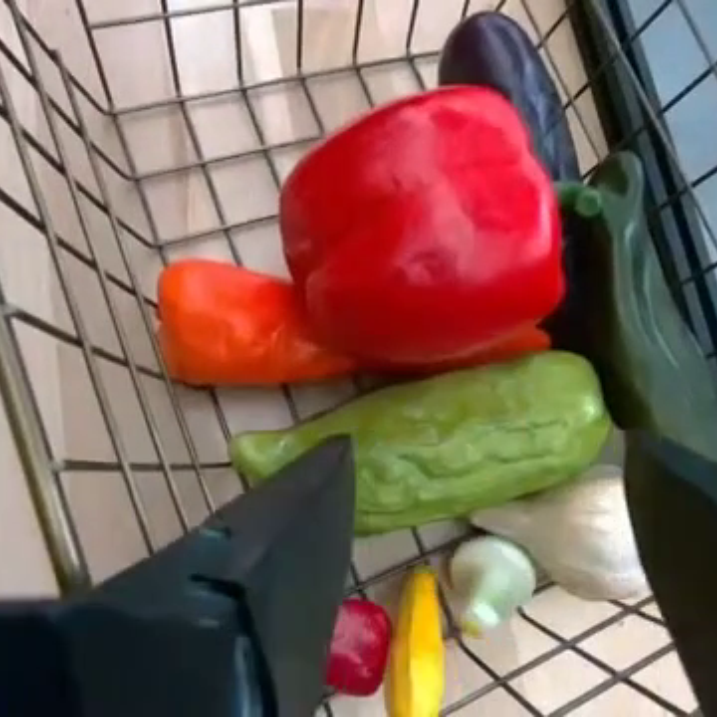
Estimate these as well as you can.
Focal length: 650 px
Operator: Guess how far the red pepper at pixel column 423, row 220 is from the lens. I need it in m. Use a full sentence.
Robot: From the lens, the red pepper at pixel column 423, row 220 is about 0.174 m away.
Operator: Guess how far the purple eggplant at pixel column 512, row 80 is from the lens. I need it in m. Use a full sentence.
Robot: From the lens, the purple eggplant at pixel column 512, row 80 is about 0.230 m away.
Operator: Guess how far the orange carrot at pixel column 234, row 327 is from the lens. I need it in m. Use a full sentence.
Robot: From the lens, the orange carrot at pixel column 234, row 327 is about 0.208 m away.
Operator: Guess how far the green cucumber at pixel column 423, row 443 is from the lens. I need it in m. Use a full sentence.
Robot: From the lens, the green cucumber at pixel column 423, row 443 is about 0.206 m away.
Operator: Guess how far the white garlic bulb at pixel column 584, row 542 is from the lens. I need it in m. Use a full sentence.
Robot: From the lens, the white garlic bulb at pixel column 584, row 542 is about 0.223 m away.
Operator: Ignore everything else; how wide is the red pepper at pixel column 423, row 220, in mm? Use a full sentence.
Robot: The breadth of the red pepper at pixel column 423, row 220 is about 82 mm.
